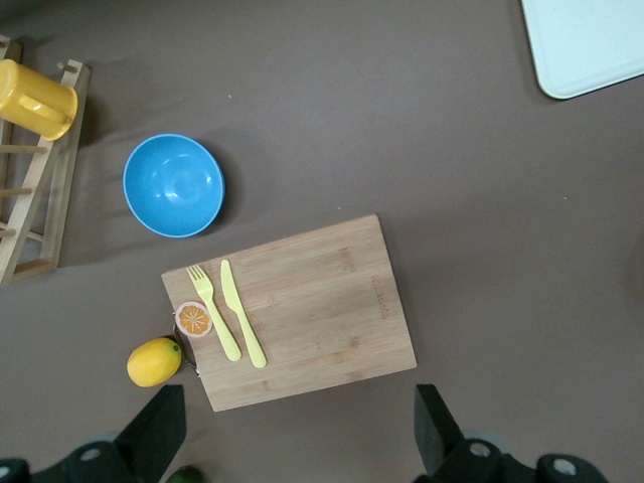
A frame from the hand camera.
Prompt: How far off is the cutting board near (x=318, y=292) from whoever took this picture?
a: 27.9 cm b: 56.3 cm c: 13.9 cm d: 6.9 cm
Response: b: 56.3 cm

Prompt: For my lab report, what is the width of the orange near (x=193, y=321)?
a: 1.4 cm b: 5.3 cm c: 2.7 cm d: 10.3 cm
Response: b: 5.3 cm

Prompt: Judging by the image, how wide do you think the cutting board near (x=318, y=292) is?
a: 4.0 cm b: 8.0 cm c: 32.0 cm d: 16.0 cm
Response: c: 32.0 cm

